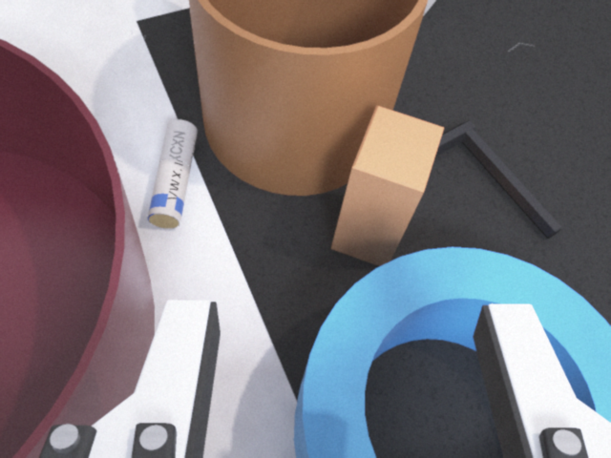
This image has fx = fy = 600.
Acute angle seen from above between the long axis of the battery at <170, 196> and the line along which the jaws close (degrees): 87
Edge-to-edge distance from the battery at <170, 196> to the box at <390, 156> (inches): 2.6
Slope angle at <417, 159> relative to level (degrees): 0
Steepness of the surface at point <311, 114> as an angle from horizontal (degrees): 90
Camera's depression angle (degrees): 62
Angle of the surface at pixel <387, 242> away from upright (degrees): 0
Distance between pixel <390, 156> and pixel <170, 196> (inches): 4.0
